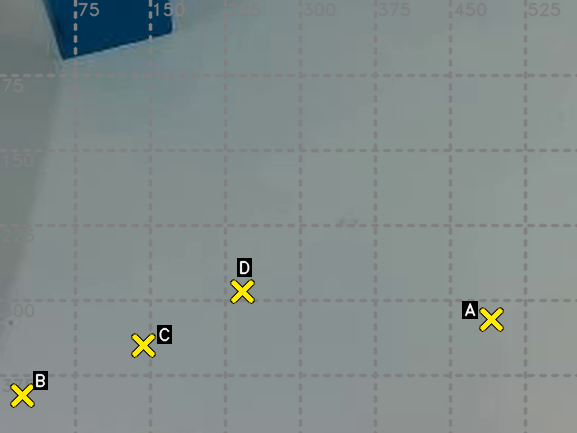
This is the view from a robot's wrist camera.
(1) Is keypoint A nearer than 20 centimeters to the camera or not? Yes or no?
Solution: no
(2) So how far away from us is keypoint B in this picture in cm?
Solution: about 44.5 centimeters
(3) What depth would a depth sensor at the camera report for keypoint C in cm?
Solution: about 45.6 centimeters
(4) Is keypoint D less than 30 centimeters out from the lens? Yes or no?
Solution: no
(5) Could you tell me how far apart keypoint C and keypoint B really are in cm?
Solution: about 4.4 centimeters
